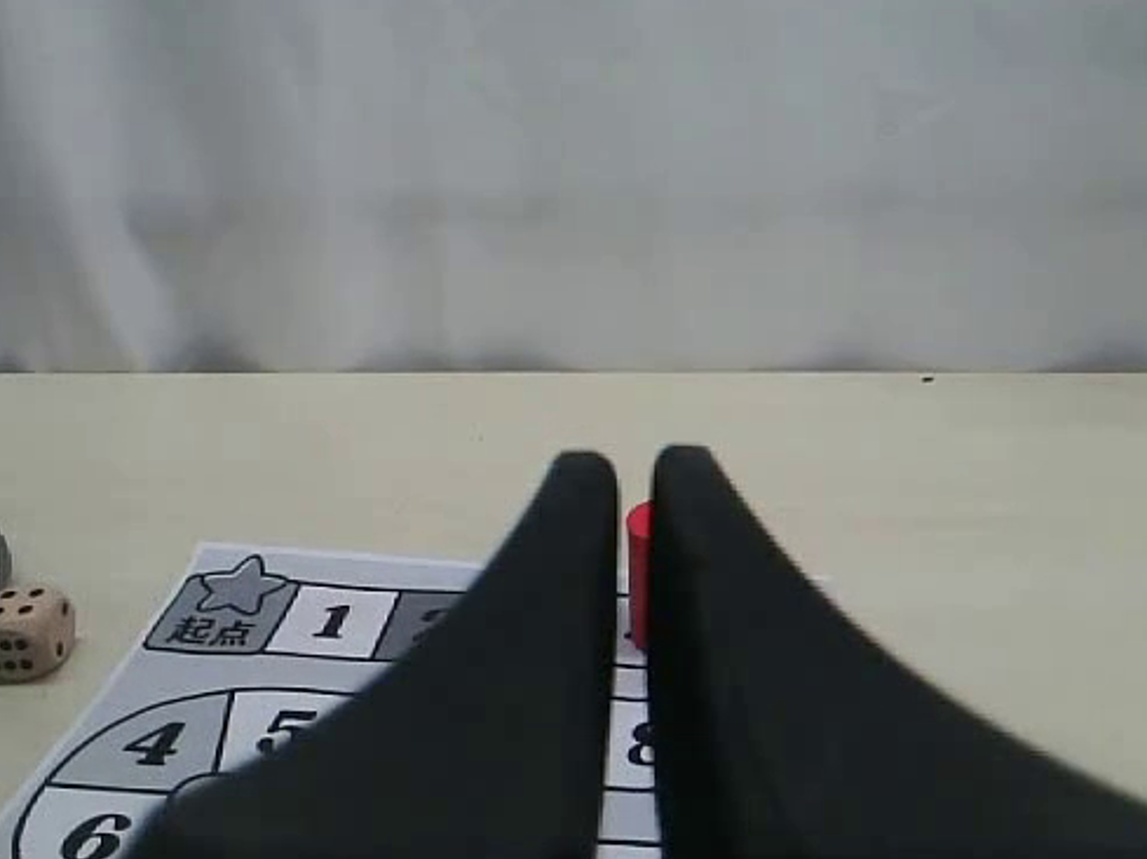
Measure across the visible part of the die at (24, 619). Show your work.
True size ≈ 3.8 cm
Opposite edges: (24, 585), (24, 681)
Size in the image = 681 - 585 = 96 px
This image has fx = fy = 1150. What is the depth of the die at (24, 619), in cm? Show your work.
Distance from the camera = focal length * true size / size in the image = 1150 * 3.8 / 96 = 45.5 cm
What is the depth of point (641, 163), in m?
0.689
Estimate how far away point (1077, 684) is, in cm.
45.1
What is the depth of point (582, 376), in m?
0.727
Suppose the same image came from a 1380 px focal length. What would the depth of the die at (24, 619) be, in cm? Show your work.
Distance from the camera = focal length * true size / size in the image = 1380 * 3.8 / 96 = 54.6 cm
